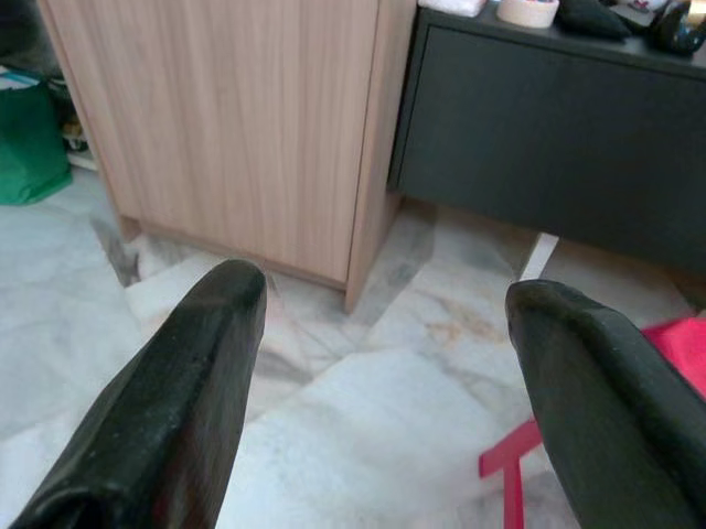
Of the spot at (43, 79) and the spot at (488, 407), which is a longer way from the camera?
the spot at (43, 79)
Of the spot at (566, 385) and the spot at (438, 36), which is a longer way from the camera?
the spot at (438, 36)
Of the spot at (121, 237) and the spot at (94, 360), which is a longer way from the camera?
the spot at (121, 237)
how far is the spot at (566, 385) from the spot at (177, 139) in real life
844mm
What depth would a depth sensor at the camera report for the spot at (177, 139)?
802mm
